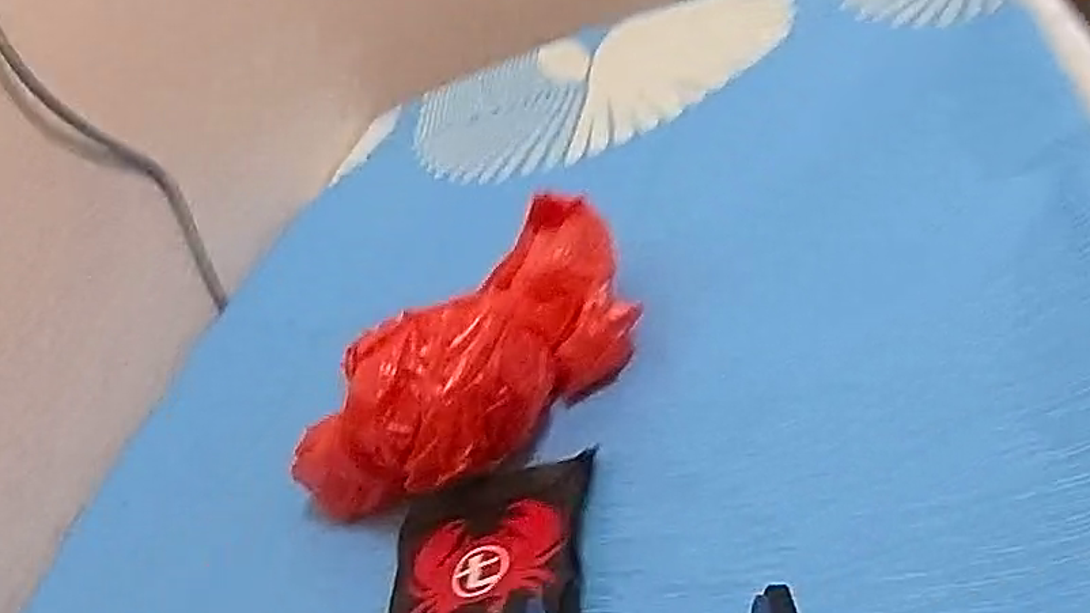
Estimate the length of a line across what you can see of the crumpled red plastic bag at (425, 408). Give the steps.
Actual size ≈ 13.0 cm
Edges: (310, 501), (616, 255)
Size in the image = √((616 - 310)² + (501 - 255)²) = 393 px
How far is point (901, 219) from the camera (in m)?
0.268
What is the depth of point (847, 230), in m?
0.276
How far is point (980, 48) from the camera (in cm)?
32.2
